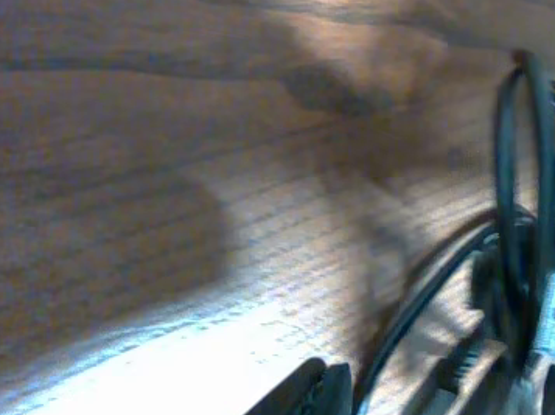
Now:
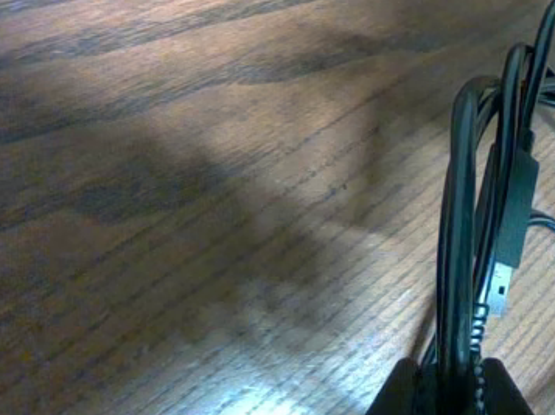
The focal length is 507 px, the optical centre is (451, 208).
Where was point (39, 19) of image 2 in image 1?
out of view
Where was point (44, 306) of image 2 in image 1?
[235, 157]
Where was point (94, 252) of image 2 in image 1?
[282, 127]
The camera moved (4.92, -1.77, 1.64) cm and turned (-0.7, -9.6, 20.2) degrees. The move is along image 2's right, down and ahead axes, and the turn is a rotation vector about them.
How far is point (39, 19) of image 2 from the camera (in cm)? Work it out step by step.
Same point in image 1: out of view, so can't triangulate
Depth by eye ≈ 9.9 cm
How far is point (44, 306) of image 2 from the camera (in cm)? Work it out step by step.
Same point in image 1: (235, 157)
Lens distortion: too large to triangulate
Depth by eye ≈ 9.6 cm
